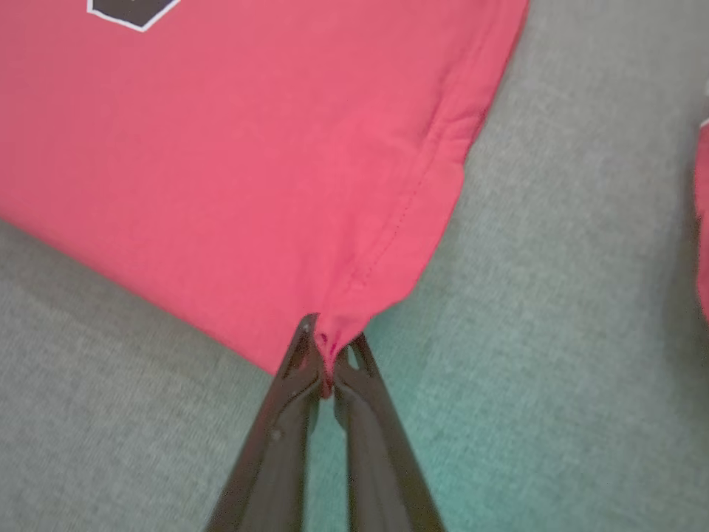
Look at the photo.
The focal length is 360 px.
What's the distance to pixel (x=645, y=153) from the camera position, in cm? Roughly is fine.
16
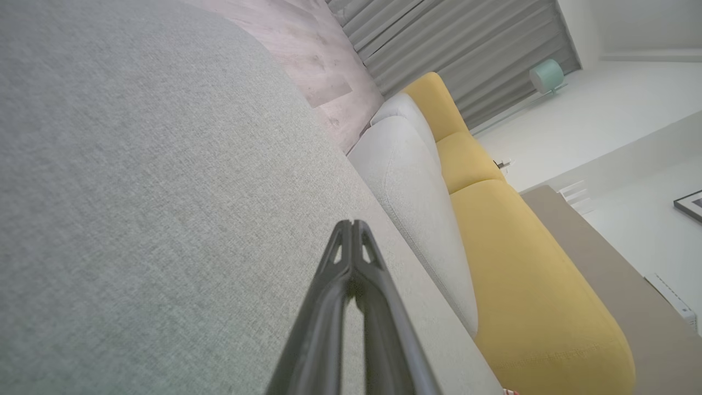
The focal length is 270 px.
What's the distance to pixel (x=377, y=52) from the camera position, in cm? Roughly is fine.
318
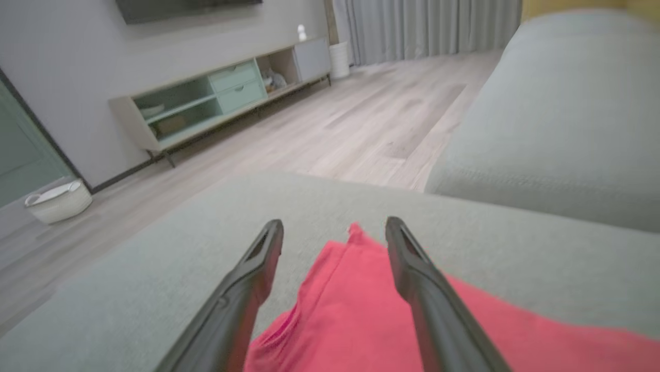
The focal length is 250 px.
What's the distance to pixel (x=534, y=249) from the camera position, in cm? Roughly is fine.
21
